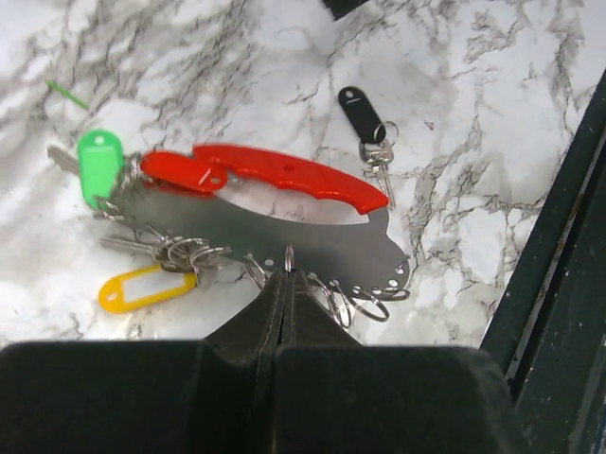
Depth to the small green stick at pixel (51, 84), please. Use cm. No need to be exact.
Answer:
21 cm
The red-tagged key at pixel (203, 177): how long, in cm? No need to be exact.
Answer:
4 cm
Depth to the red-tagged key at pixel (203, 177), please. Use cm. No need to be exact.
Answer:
19 cm
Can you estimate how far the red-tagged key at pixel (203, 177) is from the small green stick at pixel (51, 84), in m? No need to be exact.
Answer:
0.11 m
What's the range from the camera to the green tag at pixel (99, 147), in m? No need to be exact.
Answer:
0.20 m
